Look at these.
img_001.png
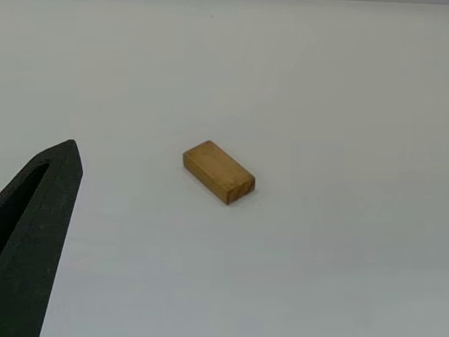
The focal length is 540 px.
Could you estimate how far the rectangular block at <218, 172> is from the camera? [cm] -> 42.4
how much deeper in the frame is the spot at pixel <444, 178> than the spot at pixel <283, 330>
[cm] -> 10.9
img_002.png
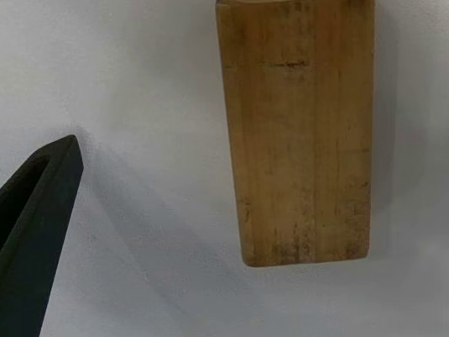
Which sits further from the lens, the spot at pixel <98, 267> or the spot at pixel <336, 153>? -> spot at pixel <98, 267>
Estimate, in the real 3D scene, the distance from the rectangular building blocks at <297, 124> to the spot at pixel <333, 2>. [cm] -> 2.6
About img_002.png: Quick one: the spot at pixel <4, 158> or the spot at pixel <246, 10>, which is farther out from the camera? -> spot at pixel <4, 158>
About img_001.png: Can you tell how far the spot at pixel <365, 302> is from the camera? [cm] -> 35.2
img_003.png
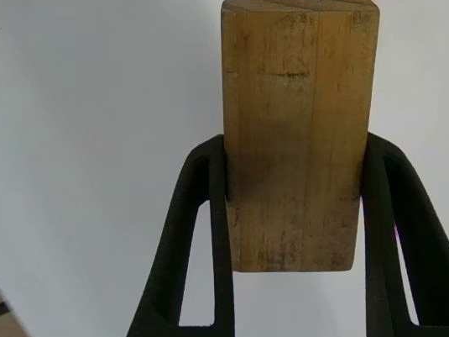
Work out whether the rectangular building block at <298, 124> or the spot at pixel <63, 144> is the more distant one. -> spot at pixel <63, 144>
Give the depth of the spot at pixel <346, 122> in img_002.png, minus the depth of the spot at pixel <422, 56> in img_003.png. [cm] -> -13.4
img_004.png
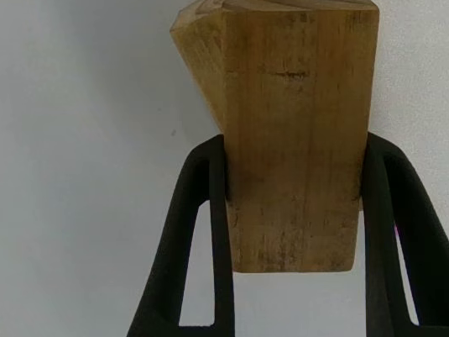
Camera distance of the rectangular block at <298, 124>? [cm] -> 12.4
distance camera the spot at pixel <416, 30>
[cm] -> 18.4
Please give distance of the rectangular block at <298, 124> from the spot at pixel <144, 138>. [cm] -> 8.7
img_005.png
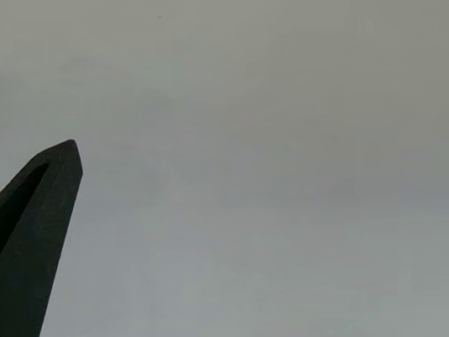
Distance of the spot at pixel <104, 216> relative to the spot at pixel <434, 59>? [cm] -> 33.5
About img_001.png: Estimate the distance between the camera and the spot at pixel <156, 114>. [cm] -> 51.9
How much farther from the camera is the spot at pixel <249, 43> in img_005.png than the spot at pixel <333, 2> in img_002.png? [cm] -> 40.3
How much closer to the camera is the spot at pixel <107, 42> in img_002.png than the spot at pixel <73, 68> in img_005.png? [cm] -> 34.5
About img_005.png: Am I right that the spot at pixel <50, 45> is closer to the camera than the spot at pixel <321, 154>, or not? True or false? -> false
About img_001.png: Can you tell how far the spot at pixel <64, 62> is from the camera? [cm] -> 59.4
